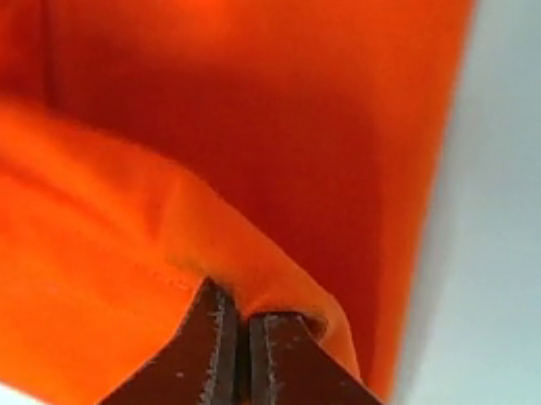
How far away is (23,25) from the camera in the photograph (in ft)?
0.610

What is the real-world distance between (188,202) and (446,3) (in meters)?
0.063

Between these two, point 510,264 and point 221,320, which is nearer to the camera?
point 221,320

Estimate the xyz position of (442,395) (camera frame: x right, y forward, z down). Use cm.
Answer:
(4.1, 19.5, 4.6)

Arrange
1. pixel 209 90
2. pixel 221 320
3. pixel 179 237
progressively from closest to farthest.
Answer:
pixel 221 320
pixel 179 237
pixel 209 90

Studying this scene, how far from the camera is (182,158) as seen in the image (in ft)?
0.611

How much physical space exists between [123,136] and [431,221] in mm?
73

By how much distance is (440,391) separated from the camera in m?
0.195

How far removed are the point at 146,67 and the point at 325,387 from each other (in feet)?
0.358

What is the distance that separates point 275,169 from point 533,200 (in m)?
0.054

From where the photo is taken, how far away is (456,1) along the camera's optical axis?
157 millimetres

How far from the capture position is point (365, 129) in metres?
0.170

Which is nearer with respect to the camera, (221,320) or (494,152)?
(221,320)

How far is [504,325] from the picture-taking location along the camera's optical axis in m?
0.181

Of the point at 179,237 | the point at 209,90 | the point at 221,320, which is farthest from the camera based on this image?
the point at 209,90

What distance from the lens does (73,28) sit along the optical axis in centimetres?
18.6

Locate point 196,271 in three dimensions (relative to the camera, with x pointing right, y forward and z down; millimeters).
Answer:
(-13, 147, 12)

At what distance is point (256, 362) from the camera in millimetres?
103

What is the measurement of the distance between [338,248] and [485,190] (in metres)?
0.034

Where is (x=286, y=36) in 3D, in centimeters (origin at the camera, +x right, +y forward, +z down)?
(0.3, 16.9, -3.5)

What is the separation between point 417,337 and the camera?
0.193 meters
